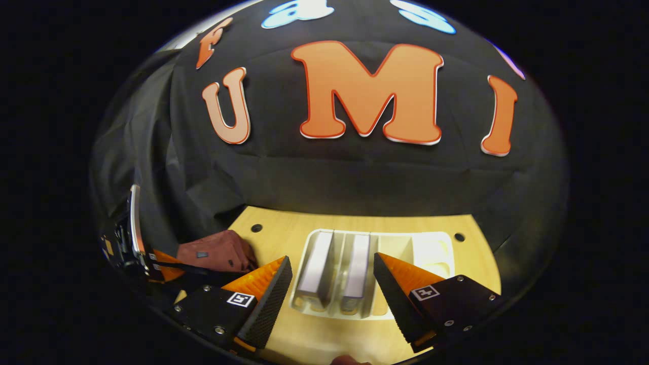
Of the spot at (338, 150) and the spot at (288, 188), the more remote from the camera is the spot at (288, 188).
The spot at (221, 198) is at a depth of 63.2cm.
Depth comparison of the spot at (363, 223) and the spot at (302, 135): the farther is the spot at (363, 223).
